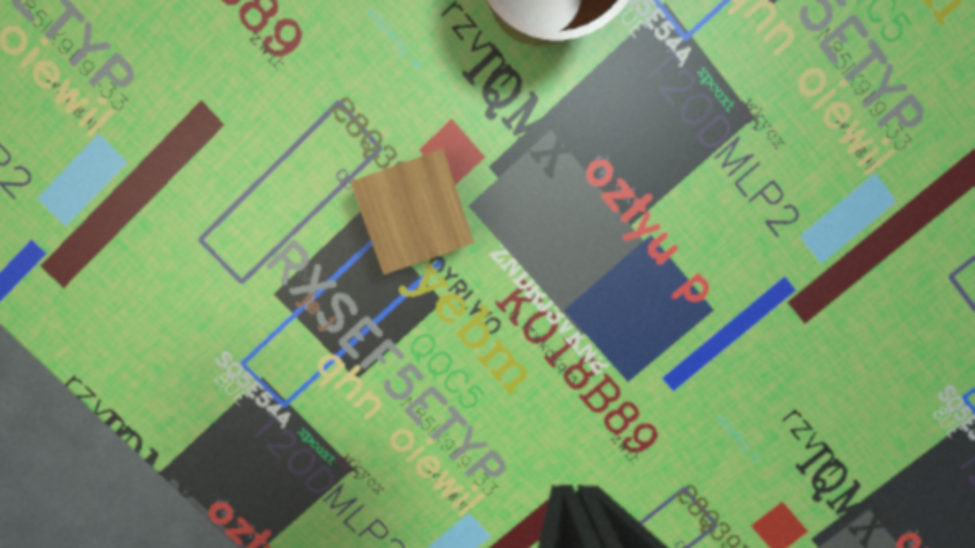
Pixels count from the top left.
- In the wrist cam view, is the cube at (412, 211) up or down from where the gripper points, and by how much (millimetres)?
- up: 36 mm
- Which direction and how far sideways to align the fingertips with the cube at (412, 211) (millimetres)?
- left: 32 mm
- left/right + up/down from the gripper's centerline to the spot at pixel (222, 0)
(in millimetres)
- left: 121 mm / up: 129 mm
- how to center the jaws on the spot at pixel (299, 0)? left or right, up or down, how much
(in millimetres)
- left: 85 mm / up: 129 mm
